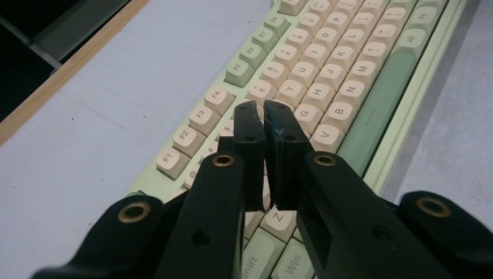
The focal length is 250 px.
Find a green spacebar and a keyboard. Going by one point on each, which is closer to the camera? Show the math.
Green spacebar: at (370, 123), depth ~ 14.9 cm
Keyboard: at (337, 57), depth ~ 18.0 cm
Compare the depths: 14.9 < 18.0
Closer: green spacebar
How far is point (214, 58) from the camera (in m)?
0.270
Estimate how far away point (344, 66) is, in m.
0.178
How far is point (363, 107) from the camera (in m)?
0.158
